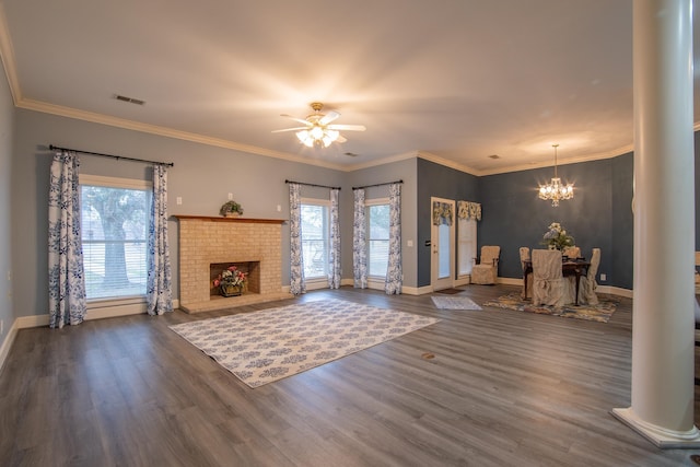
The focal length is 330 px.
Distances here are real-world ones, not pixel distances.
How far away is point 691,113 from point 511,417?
2.30 metres

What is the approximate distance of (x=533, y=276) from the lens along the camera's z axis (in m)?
6.01

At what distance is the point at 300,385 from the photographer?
2.76 meters

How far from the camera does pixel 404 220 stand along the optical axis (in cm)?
716

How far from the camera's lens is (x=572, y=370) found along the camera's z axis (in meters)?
3.06

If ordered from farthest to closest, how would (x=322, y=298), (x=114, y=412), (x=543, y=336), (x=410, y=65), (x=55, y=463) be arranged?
1. (x=322, y=298)
2. (x=543, y=336)
3. (x=410, y=65)
4. (x=114, y=412)
5. (x=55, y=463)

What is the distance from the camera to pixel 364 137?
19.3 feet

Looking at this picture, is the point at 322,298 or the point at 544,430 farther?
the point at 322,298

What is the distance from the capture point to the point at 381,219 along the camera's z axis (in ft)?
25.2

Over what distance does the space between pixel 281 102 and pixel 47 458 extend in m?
4.02

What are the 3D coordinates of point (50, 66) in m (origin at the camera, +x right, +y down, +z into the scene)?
(-3.17, -1.78, 3.48)

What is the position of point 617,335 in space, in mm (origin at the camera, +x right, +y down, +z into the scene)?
(3330, 1267, 4082)

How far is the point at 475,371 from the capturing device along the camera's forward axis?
3.03 m

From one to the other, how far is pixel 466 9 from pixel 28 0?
338cm

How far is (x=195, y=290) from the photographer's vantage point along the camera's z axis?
5.66 m

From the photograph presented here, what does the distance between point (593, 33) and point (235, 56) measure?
329 centimetres

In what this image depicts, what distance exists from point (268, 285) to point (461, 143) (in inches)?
185

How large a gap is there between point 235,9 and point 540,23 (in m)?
2.51

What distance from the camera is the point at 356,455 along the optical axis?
1.87m

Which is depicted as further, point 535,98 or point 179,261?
point 179,261

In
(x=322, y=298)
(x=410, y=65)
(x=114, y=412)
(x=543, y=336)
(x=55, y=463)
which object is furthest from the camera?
(x=322, y=298)

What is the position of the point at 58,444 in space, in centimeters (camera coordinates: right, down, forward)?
(-175, 127, 196)

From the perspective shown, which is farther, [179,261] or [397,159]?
[397,159]
